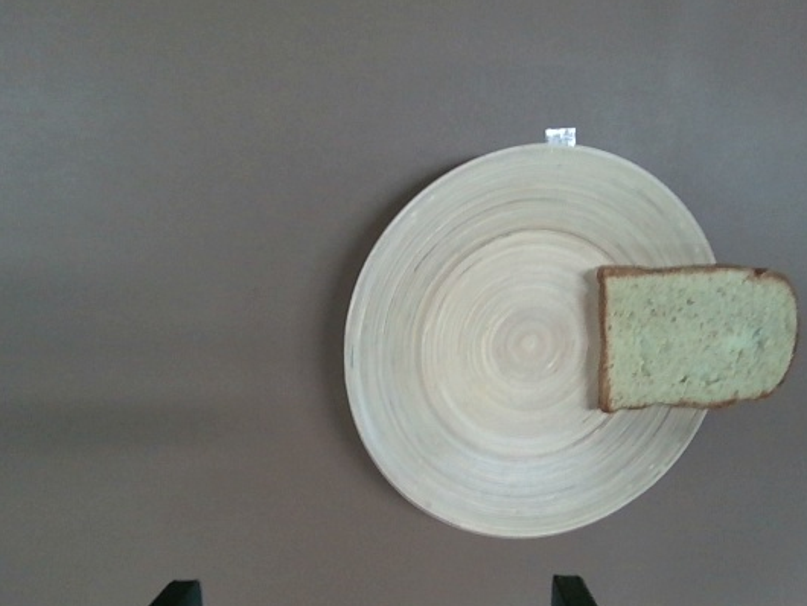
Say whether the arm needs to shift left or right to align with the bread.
Right.
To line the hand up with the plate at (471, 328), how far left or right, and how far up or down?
52mm to the right, 65mm up.
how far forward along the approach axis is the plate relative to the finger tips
305mm.
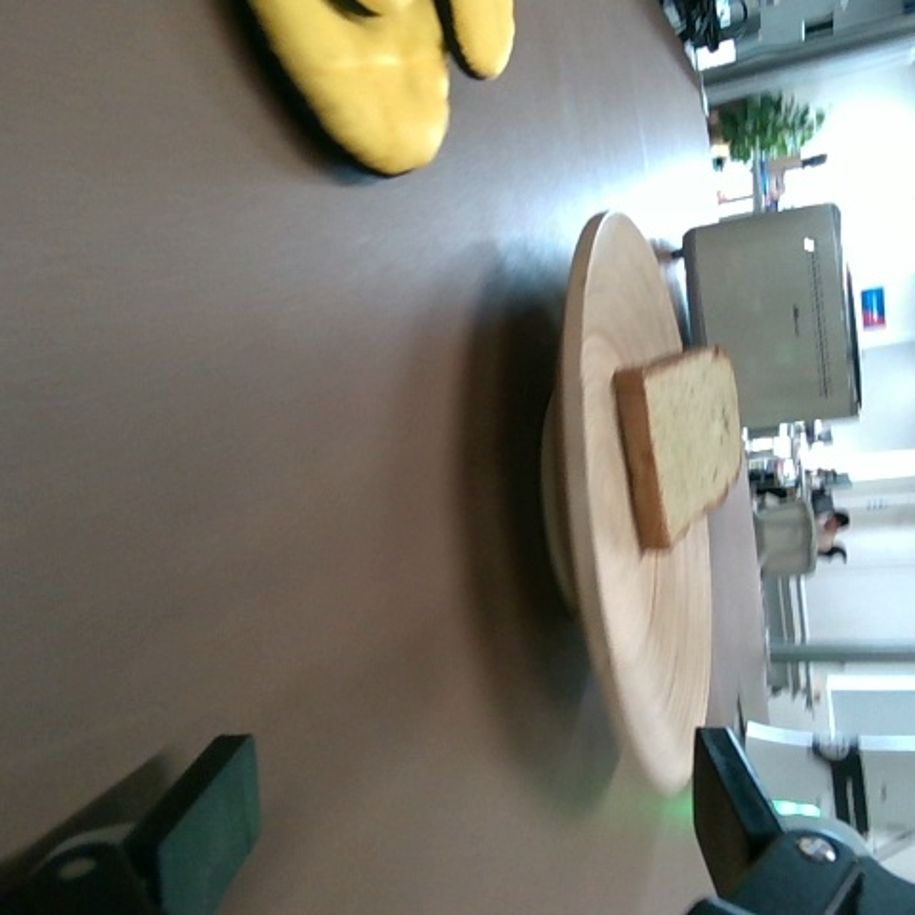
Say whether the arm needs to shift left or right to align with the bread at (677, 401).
Right.
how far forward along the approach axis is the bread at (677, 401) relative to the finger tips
223mm.
